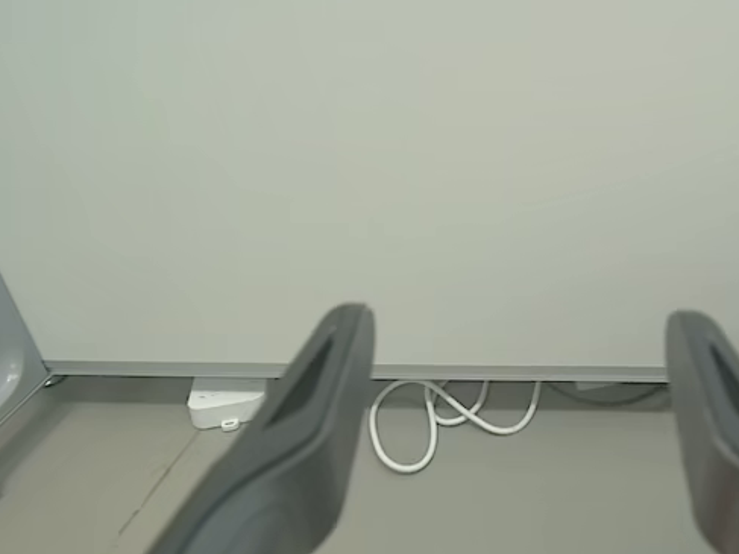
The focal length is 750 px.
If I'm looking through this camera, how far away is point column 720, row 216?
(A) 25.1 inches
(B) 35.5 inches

A

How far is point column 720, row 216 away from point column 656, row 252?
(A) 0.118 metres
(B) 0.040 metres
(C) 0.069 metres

C

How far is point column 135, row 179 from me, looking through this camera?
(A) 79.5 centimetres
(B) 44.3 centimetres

A

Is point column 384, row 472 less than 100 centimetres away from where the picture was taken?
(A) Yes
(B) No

A

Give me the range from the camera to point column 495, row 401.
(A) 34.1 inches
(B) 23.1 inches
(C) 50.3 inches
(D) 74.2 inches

A

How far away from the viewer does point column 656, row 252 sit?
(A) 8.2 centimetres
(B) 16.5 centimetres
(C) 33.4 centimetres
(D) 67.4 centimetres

D

